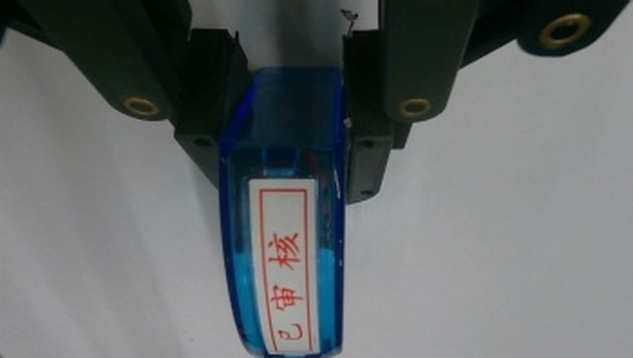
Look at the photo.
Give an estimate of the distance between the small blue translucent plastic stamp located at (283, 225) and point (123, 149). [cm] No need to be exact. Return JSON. {"answer_cm": 7}
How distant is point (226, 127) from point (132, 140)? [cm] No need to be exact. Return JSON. {"answer_cm": 5}
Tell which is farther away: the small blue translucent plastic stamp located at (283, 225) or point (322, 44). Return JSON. {"answer": "point (322, 44)"}
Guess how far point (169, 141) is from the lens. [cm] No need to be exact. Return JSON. {"answer_cm": 11}
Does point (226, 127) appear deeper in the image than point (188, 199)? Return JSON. {"answer": false}
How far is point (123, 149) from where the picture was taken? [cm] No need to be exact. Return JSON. {"answer_cm": 11}
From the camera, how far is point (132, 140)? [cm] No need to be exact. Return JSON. {"answer_cm": 11}
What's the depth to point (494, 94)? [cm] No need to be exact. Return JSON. {"answer_cm": 11}
